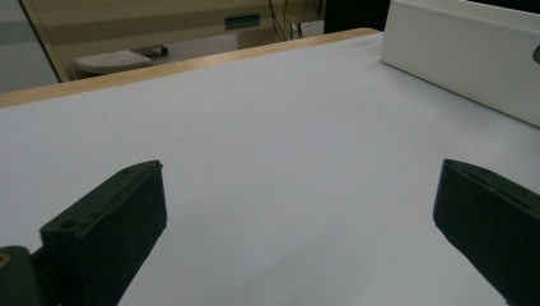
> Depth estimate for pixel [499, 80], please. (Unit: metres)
0.324 metres.
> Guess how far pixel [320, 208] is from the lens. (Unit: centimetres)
21.5 centimetres.
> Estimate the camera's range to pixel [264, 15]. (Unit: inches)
60.4 inches.
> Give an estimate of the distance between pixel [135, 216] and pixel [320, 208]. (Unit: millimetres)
163 millimetres.
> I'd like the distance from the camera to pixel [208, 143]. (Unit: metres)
0.276 metres.
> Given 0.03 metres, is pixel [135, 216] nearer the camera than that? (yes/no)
No.
